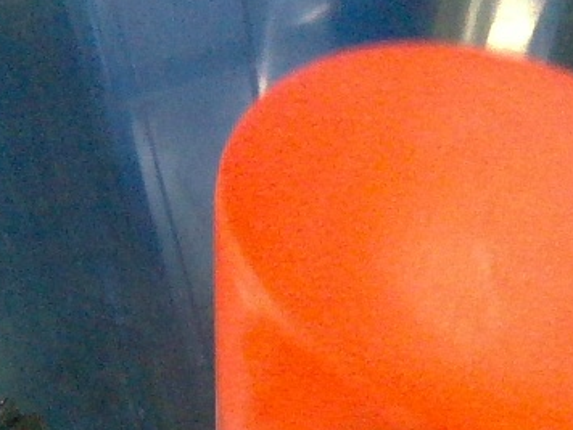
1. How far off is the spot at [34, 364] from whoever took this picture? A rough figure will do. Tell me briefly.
Its depth is about 6 inches.
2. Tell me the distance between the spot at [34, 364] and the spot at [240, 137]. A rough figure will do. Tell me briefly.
Straight line: 4 inches.
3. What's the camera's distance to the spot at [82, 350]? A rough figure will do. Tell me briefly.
Maybe 6 inches.
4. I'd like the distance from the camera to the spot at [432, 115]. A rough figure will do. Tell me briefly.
I'd estimate 3 inches.
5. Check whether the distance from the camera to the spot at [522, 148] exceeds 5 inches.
Nope
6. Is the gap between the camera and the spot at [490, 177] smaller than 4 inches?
Yep
